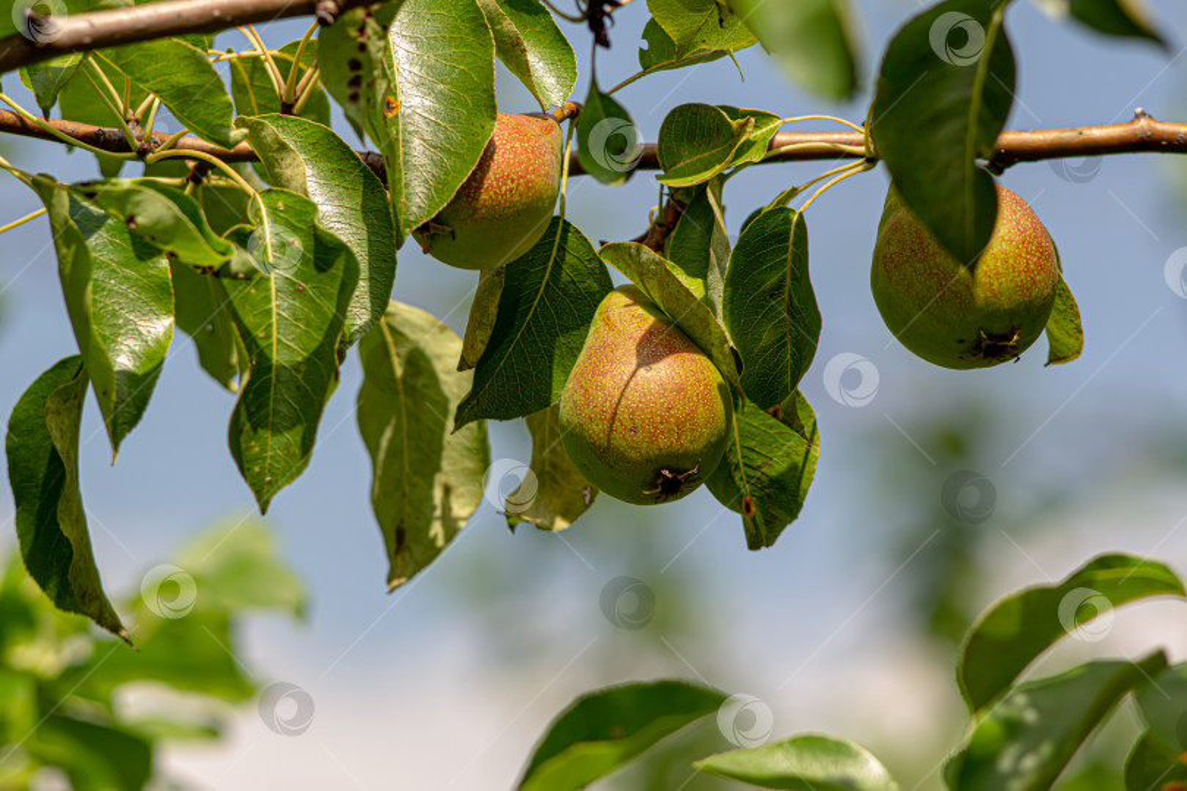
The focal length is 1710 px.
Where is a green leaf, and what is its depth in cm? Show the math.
Location: (286, 339)
Edges: (263, 511), (301, 195)
Apparent span = √((301 − 263)² + (511 − 195)²) = 318 px
Real span ≈ 8.2 cm
Depth = focal length × real span / apparent span = 1710 × 8.2 / 318 = 44.1 cm
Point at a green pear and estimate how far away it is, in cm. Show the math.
Location: (642, 403)
Edges: (622, 289), (660, 500)
Apparent span = √((660 − 622)² + (500 − 289)²) = 214 px
Real span ≈ 5.9 cm
Depth = focal length × real span / apparent span = 1710 × 5.9 / 214 = 47.1 cm
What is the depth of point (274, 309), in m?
0.437
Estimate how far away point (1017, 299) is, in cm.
47.5
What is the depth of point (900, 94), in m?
0.375
